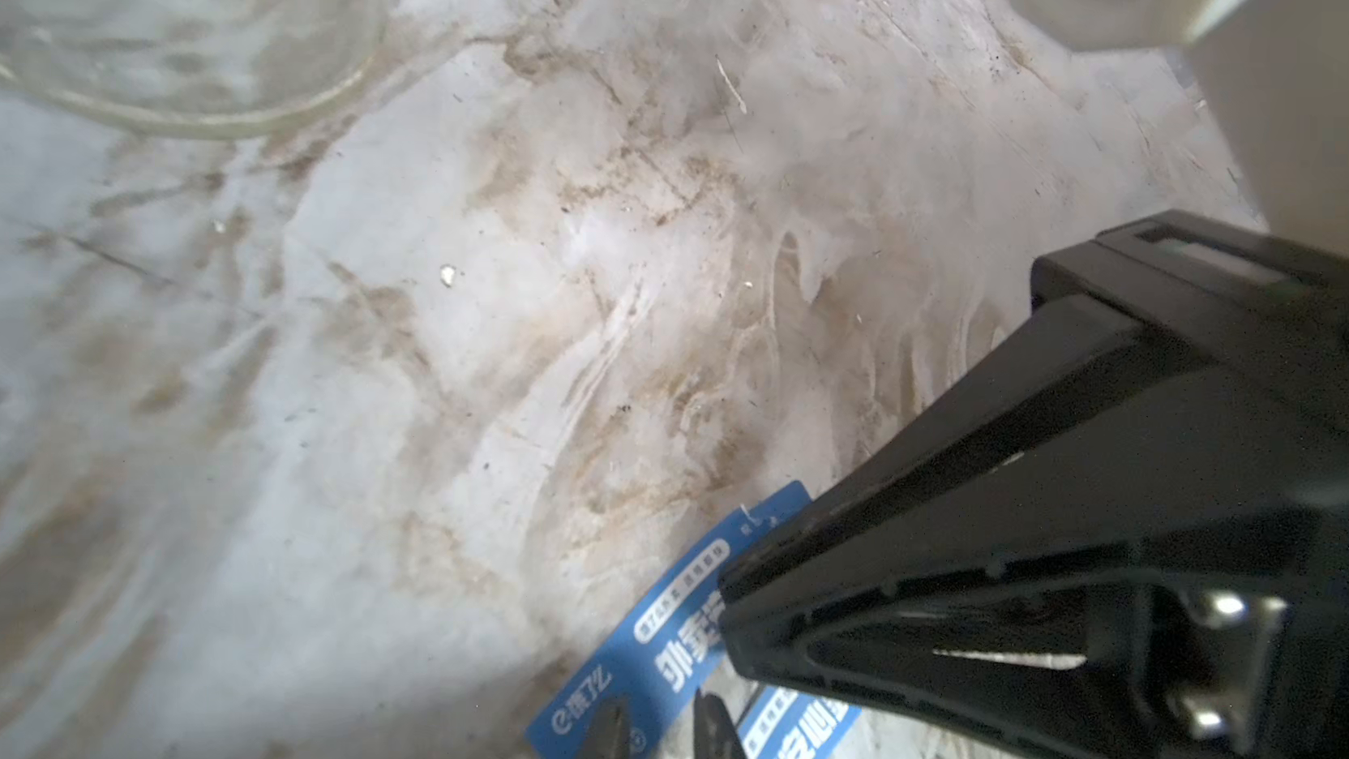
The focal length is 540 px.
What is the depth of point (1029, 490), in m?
0.073
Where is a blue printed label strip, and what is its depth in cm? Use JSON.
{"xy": [660, 652], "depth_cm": 10.5}
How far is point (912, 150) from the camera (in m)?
0.206
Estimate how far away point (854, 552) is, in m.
0.086
